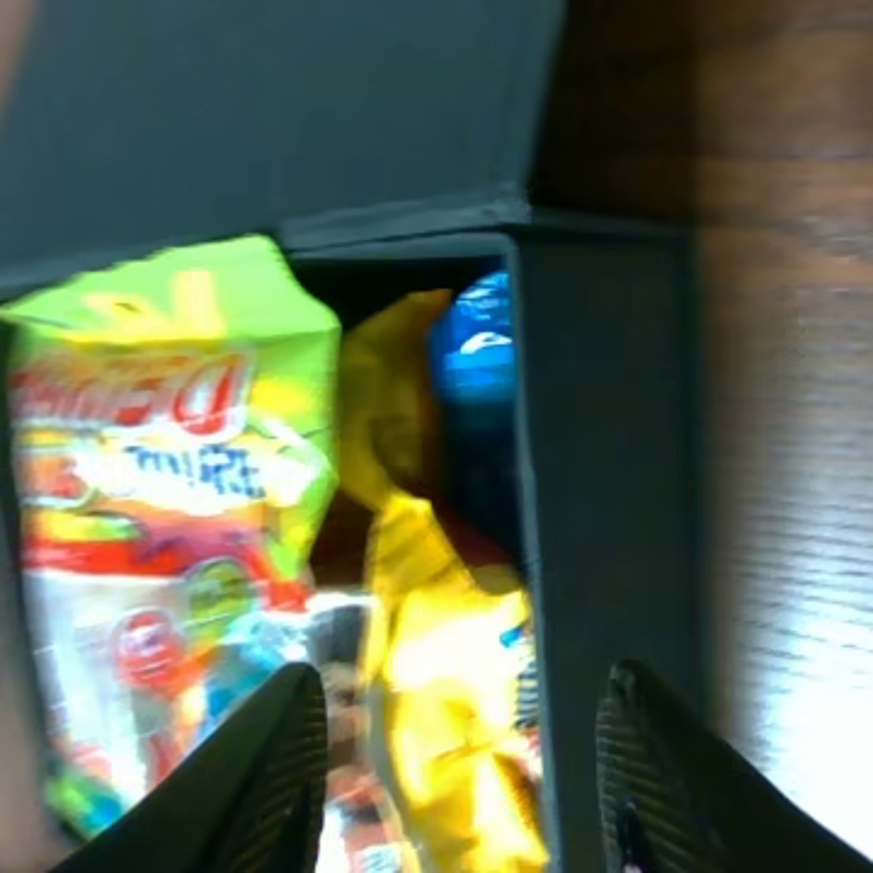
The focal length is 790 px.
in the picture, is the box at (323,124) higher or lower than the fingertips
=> higher
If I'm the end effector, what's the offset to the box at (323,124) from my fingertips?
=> 2.5 centimeters left; 6.3 centimeters up; 8.5 centimeters forward
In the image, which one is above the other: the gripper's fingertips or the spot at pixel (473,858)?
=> the gripper's fingertips
